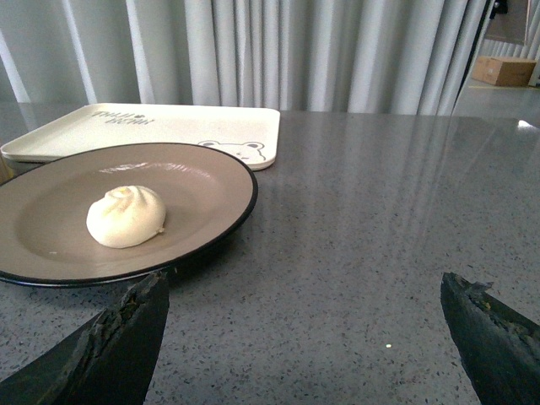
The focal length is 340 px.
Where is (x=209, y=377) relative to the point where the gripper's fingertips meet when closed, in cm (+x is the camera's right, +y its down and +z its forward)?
(-4.3, 7.7, 9.3)

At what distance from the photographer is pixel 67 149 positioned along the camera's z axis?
494 millimetres

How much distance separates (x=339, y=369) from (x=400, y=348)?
44 mm

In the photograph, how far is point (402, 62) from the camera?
0.686m

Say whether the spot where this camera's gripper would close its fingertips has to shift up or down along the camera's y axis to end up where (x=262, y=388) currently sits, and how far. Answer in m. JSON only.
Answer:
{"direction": "down", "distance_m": 0.080}

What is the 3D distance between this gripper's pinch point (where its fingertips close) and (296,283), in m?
0.167

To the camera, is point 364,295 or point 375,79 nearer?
point 364,295

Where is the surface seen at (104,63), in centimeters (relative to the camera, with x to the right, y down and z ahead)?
(-34.6, -29.7, 69.3)

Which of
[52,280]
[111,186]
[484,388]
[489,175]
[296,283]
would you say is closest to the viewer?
[484,388]

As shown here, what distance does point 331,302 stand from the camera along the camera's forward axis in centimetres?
24.6

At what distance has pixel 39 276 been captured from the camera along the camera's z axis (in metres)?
0.195

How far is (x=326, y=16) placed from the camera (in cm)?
62.5

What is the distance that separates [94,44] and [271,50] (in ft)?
1.163

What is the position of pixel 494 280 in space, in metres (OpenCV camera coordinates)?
(0.181, 0.060, 0.270)

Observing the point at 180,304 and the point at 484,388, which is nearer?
the point at 484,388

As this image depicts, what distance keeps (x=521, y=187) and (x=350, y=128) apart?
289mm

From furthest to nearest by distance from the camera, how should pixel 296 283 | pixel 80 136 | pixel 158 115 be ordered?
pixel 158 115
pixel 80 136
pixel 296 283

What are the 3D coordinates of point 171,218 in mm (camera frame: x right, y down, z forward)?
(-91, 11, 308)

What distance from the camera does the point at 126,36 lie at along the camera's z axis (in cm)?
68.3

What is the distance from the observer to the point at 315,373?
0.646 feet

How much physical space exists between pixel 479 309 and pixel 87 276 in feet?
0.648

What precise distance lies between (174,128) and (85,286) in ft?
1.444

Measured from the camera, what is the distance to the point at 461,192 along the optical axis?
1.327 ft

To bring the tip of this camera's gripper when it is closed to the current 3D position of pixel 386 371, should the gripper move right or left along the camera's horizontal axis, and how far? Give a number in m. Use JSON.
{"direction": "right", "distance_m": 0.061}

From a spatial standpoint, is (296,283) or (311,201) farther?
(311,201)

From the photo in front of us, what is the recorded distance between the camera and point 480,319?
82mm

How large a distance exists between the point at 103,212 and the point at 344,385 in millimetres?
203
